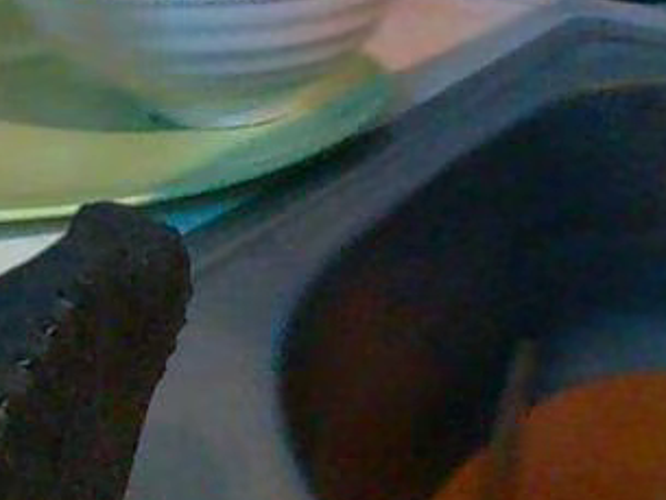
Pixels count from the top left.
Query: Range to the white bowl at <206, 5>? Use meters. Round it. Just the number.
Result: 0.27
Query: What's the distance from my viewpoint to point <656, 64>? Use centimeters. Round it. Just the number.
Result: 41
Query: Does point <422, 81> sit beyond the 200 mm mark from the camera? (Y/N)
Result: Y
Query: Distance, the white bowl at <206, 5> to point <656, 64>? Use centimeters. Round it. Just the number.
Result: 25
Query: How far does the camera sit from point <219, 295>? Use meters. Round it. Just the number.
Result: 0.24
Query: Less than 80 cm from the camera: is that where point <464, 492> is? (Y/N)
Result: Y
